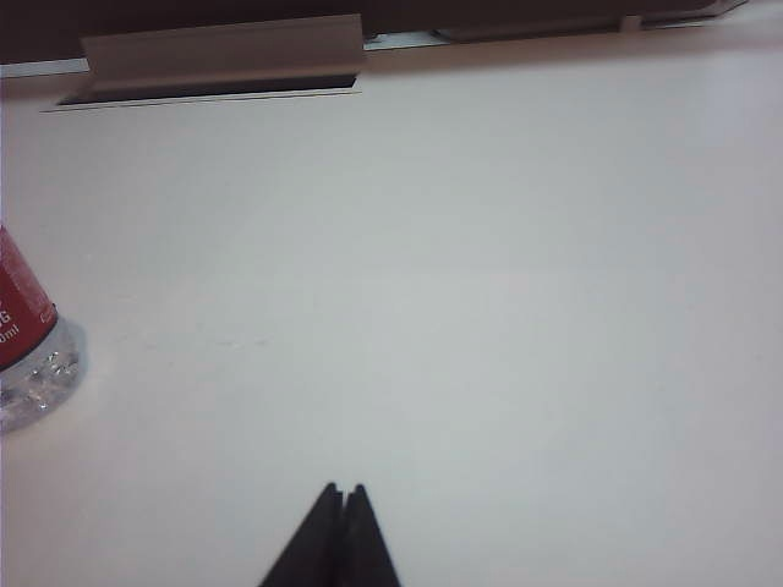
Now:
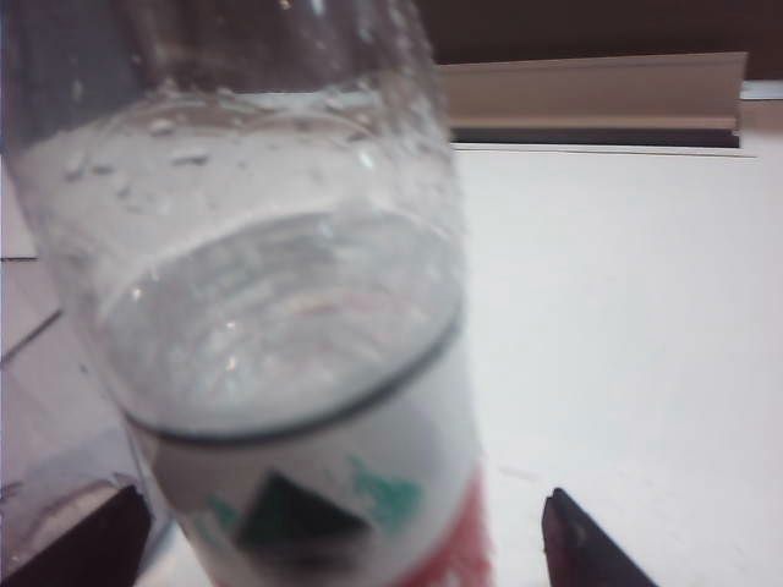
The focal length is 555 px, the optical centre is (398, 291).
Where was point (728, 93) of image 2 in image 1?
[353, 45]
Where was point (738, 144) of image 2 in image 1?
[352, 85]
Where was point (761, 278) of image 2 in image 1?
[318, 171]
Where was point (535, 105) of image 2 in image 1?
[219, 62]
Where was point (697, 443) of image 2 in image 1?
[237, 262]
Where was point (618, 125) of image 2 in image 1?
[281, 75]
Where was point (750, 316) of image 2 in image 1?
[300, 193]
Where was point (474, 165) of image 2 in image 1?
[161, 116]
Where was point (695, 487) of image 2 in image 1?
[225, 282]
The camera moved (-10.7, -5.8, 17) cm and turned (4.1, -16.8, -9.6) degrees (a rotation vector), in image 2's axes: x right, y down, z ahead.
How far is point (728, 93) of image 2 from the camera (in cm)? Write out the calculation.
Match in image 1: (353, 45)
Lens distortion: small
Without the rotation = (353, 45) rotated by (-4.1, 16.8, 9.6) degrees = (555, 94)
Shift in x = 555 - 728 = -173 px
Pixels from centre = 555 - 398 = 157 px
Depth = (focal length · move right - pixels from centre · move ahead) / shift = (555 · (-10.7) - 157 · 17) / (-173) = (-5938.5 - 2669) / (-173) = -8607.5 / (-173) = 49.8 cm
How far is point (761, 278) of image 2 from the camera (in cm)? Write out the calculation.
Match in image 1: (318, 171)
Lens distortion: small
Without the rotation = (318, 171) rotated by (-4.1, 16.8, 9.6) degrees = (499, 214)
Shift in x = 499 - 761 = -262 px
Pixels from centre = 499 - 398 = 101 px
Depth = (focal length · move right - pixels from centre · move ahead) / shift = (555 · (-10.7) - 101 · 17) / (-262) = (-5938.5 - 1717) / (-262) = -7655.5 / (-262) = 29.2 cm
